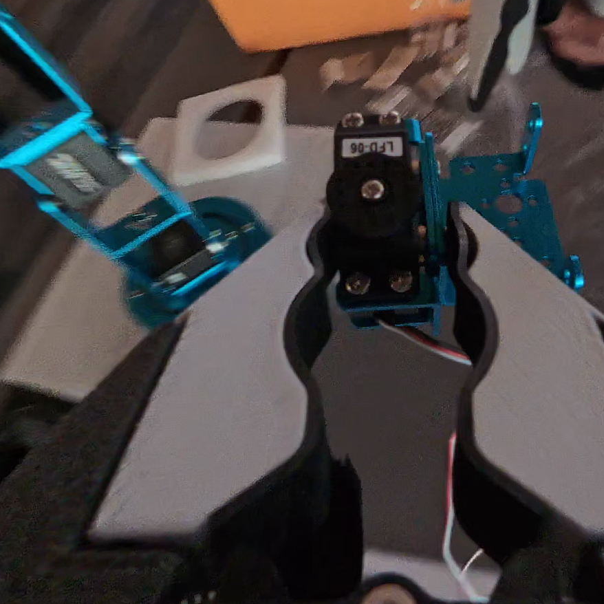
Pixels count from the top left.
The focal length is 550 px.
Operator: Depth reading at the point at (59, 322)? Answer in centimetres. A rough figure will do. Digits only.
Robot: 59
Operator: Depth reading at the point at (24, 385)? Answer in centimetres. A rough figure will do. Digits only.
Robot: 58
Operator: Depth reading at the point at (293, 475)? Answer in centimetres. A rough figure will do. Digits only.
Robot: 7
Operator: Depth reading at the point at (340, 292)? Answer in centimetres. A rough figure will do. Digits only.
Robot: 13
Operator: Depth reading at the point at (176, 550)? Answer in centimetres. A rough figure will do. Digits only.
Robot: 7
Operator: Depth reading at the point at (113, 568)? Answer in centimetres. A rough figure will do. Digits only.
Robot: 7
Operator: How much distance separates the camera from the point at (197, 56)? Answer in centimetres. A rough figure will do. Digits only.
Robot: 71
